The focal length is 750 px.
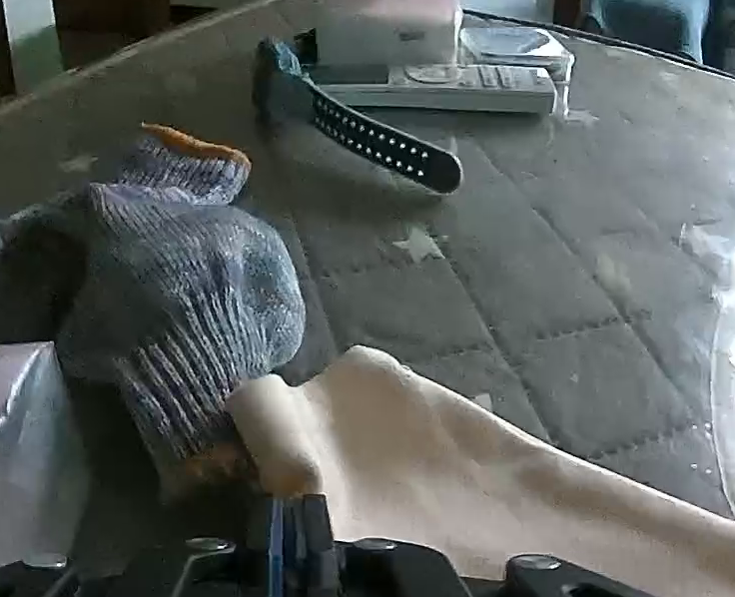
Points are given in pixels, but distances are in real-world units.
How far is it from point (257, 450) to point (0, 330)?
0.331 ft

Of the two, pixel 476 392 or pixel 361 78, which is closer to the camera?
pixel 476 392

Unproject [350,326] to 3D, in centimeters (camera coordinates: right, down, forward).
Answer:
(-0.6, 1.0, 25.0)

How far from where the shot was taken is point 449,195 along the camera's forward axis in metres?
0.329

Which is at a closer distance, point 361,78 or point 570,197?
point 570,197

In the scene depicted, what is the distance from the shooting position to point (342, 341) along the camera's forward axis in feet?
0.797

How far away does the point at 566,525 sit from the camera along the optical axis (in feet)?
0.594

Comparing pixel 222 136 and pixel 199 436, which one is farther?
pixel 222 136

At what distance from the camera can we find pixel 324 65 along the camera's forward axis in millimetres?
444

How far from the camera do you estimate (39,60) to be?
2597 millimetres

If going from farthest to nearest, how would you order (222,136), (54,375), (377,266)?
(222,136) > (377,266) > (54,375)

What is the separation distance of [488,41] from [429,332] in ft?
1.035

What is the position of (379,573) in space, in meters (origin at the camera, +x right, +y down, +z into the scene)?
(0.002, 0.038, 0.096)

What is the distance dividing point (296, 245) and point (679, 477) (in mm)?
168

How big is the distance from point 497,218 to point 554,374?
9.9cm

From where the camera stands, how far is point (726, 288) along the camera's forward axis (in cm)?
28.0

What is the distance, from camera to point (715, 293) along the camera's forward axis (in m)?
0.277

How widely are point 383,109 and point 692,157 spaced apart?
0.178 metres

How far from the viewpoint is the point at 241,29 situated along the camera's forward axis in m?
0.532

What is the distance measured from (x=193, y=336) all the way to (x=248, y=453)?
1.34 inches

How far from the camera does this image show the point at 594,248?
0.298 m

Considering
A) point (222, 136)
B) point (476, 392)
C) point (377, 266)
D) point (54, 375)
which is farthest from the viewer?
point (222, 136)

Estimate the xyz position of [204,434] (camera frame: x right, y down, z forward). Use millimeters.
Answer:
(-38, 32, 168)
